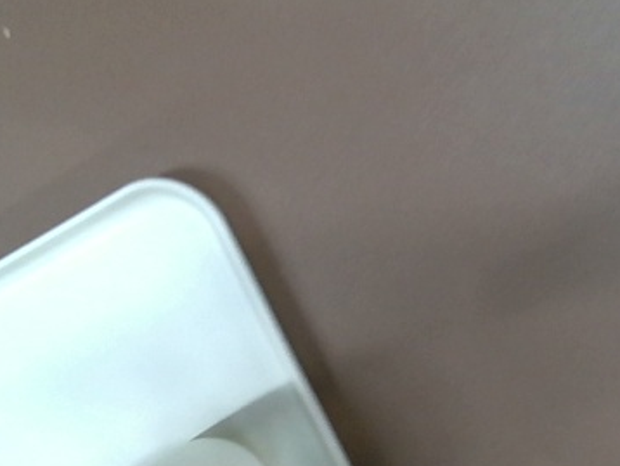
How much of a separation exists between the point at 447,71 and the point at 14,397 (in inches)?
9.80

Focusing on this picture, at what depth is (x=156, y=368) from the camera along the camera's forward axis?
0.304 metres

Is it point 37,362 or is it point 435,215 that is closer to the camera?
point 435,215

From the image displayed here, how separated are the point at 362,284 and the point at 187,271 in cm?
7.6

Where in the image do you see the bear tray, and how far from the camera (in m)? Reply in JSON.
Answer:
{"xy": [59, 381], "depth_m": 0.318}

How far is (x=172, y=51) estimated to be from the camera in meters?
0.290

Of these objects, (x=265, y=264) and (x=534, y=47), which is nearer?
(x=534, y=47)

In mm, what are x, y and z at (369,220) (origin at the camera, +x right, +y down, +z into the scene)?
(25, -5, 276)

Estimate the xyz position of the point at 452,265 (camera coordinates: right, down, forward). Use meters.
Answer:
(0.058, 0.013, 0.269)

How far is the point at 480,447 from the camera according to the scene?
0.274 meters

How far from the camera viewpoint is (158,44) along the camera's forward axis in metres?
0.292

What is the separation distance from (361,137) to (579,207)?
0.090 m

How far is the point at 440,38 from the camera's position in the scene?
0.261 meters

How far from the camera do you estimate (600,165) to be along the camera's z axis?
25.0cm

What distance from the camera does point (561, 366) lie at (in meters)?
0.261

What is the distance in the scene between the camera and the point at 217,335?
0.965 ft

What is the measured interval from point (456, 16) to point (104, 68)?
0.488 ft

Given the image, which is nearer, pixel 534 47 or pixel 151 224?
pixel 534 47
